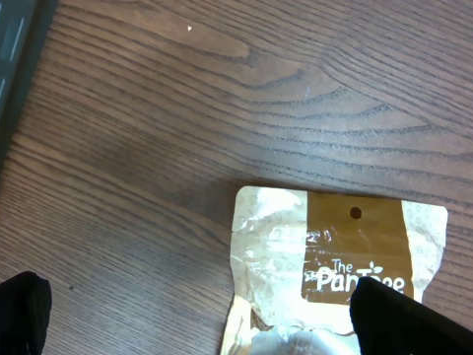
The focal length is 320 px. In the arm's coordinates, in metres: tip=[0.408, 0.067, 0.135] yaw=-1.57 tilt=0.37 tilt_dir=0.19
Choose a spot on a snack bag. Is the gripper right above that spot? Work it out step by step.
Snack bag: at (316, 240)
Where the gripper would land: (209, 206)
Error right in the image ≈ 0.065 m
Error up in the image ≈ -0.011 m
Image right, in the arm's axes = (cos(yaw), sin(yaw)) = (cos(-1.57), sin(-1.57)) = (0.001, -1.000)
Image up, in the arm's axes = (-sin(yaw), cos(yaw)) = (1.000, 0.001)
Move = error right × image right + error up × image up = 0.065 × (0.001, -1.000) + (-0.011) × (1.000, 0.001) = (-0.011, -0.065) m
Goal = tip + move = (0.408, 0.067) + (-0.011, -0.065) = (0.397, 0.002) m
Distance to move = √((-0.011)² + (-0.065)²) = 0.066 m
Lined up (within 0.02 m)? 0.066 ≥ 0.02, so no
